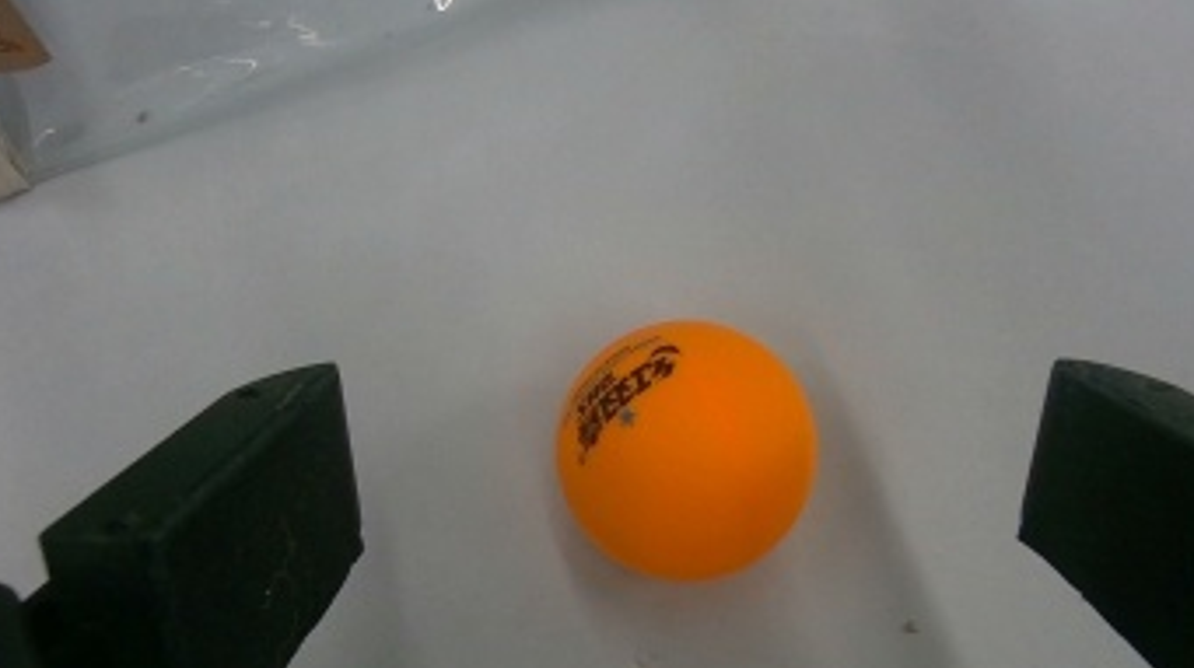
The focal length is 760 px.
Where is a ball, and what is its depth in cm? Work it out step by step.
Location: (684, 442)
Endpoints: (558, 451), (814, 451)
Apparent size = 814 - 558 = 256 px
Real size ≈ 3.7 cm
Depth = focal length * real size / apparent size = 760 * 3.7 / 256 = 11.0 cm
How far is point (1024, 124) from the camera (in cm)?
15.6
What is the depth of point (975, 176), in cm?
15.3
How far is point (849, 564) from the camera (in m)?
0.134
